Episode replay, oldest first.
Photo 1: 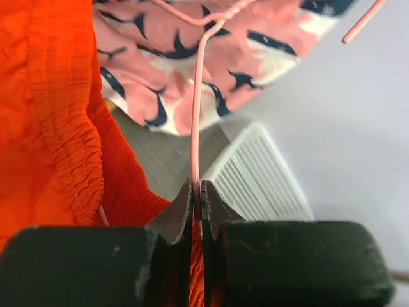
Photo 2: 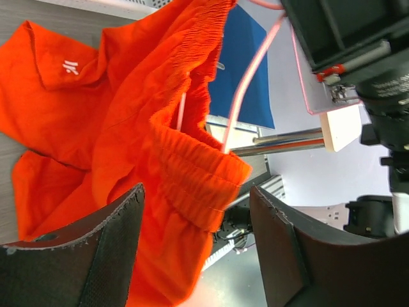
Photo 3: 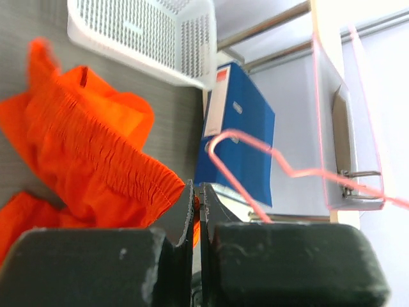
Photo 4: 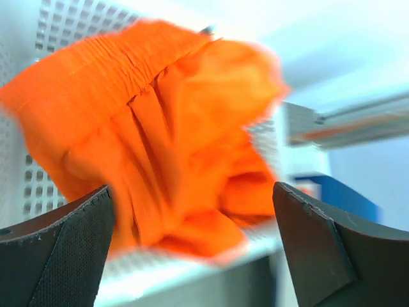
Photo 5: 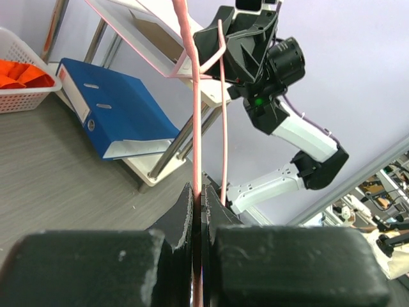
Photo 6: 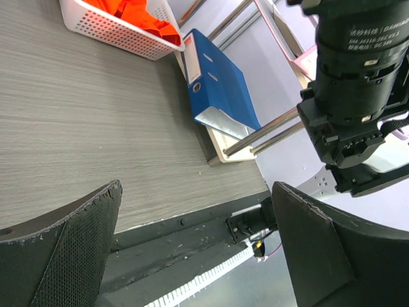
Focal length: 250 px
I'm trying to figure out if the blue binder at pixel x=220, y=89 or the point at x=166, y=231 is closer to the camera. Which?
The point at x=166, y=231.
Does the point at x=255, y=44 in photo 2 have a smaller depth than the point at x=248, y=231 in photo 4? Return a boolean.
False
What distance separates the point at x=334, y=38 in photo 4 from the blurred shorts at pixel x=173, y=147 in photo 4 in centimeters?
About 30.3 cm.
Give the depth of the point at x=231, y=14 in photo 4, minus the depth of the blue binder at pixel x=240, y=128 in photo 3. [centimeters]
-33.6 cm.
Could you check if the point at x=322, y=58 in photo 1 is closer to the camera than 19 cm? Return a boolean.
False
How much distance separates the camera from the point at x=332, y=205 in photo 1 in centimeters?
About 63.5 cm.
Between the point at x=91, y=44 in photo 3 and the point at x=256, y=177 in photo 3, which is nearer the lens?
The point at x=91, y=44 in photo 3.
